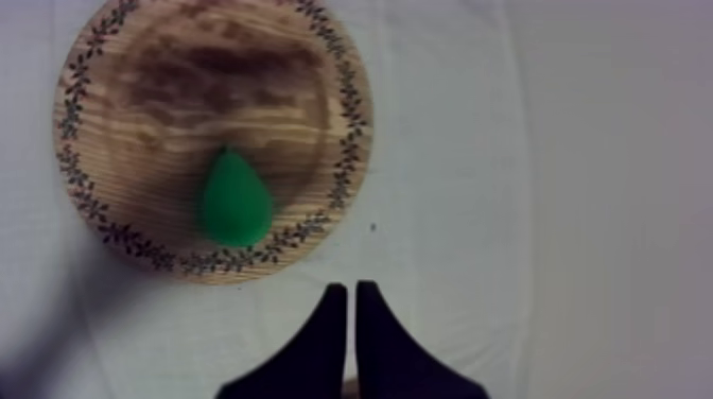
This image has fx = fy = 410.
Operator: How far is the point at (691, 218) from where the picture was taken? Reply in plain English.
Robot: Its depth is about 34.8 centimeters.
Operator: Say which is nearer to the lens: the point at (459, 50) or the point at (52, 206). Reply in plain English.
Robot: The point at (52, 206), I think.
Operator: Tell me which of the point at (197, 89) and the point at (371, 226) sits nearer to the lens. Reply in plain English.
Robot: The point at (197, 89) is in front.
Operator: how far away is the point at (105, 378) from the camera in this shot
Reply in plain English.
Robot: Maybe 31.1 centimeters.
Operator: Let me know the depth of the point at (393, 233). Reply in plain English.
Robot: Approximately 43.6 centimeters.
